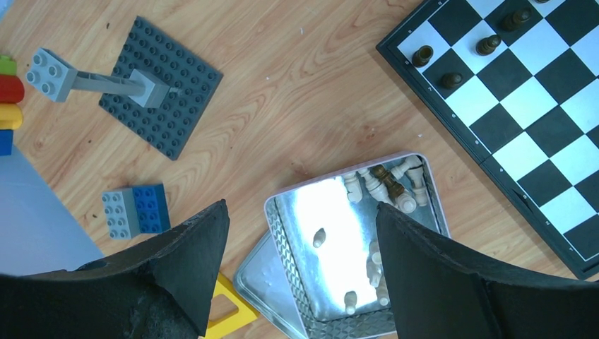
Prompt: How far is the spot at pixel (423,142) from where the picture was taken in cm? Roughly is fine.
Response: 33

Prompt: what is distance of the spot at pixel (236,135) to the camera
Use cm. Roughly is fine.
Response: 38

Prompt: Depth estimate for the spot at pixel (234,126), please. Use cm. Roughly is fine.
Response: 37

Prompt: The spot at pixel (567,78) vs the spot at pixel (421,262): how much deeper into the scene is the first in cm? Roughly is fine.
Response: 18

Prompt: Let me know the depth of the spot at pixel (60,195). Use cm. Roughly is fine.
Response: 45

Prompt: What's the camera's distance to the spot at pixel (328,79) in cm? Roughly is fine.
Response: 34

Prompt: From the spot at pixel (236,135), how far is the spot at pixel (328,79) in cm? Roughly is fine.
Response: 13

